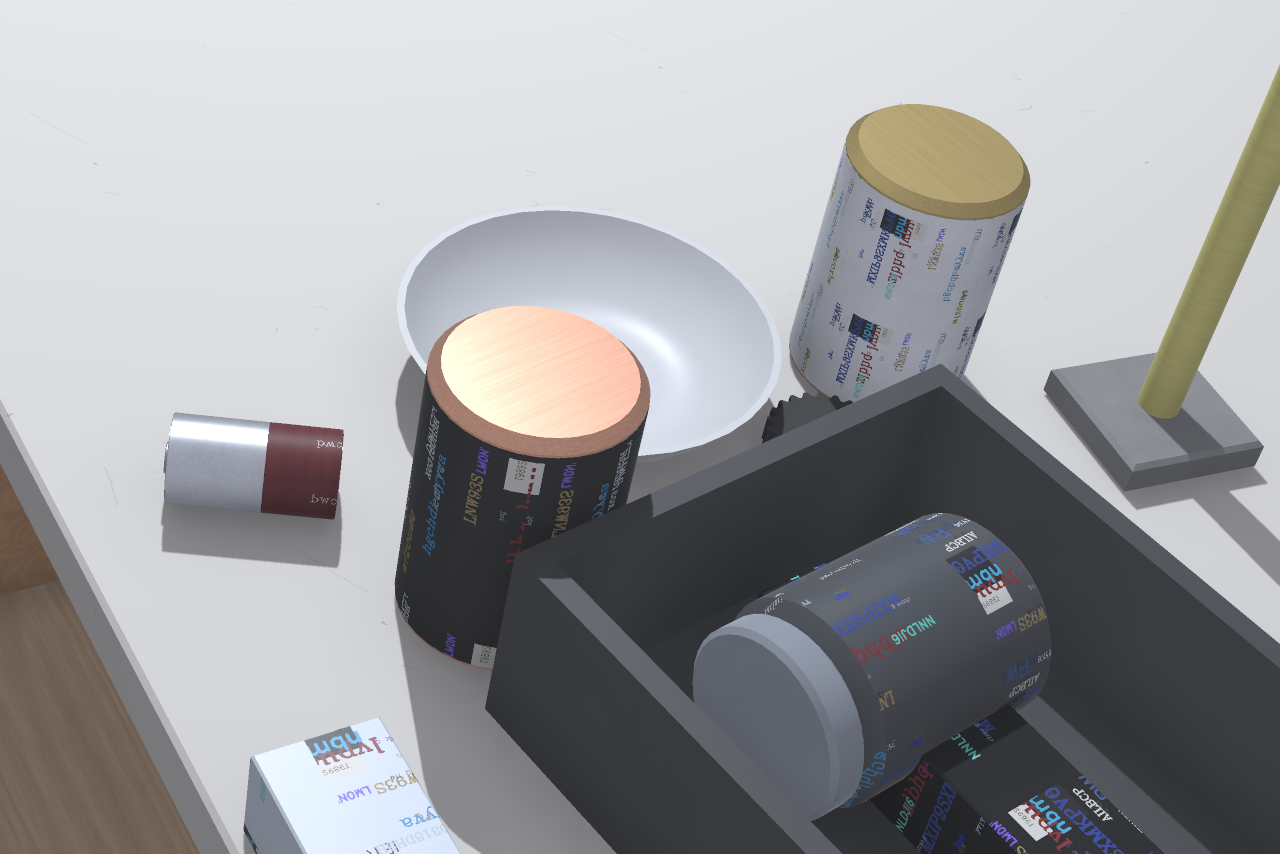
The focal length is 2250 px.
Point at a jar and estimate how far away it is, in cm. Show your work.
Position in the image: (876, 660)
Endpoints: (820, 567), (928, 750)
Apparent span = sqrt((928 - 820)**2 + (750 - 567)**2) = 212 px
Real span ~ 6.9 cm
Distance from the camera = focal length * real span / apparent span = 2250 * 6.9 / 212 = 73.2 cm
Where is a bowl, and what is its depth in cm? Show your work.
Position in the image: (620, 289)
Endpoints: (422, 249), (769, 394)
Apparent span = sqrt((769 - 422)**2 + (394 - 249)**2) = 376 px
Real span ~ 15.2 cm
Distance from the camera = focal length * real span / apparent span = 2250 * 15.2 / 376 = 91.0 cm
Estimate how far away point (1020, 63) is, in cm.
115.7
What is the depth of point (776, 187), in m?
1.034
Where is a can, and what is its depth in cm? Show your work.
Position in the image: (510, 462)
Endpoints: (471, 665), (556, 309)
Apparent span = sqrt((556 - 471)**2 + (665 - 309)**2) = 366 px
Real span ~ 12.6 cm
Distance from the camera = focal length * real span / apparent span = 2250 * 12.6 / 366 = 77.5 cm
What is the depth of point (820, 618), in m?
0.718
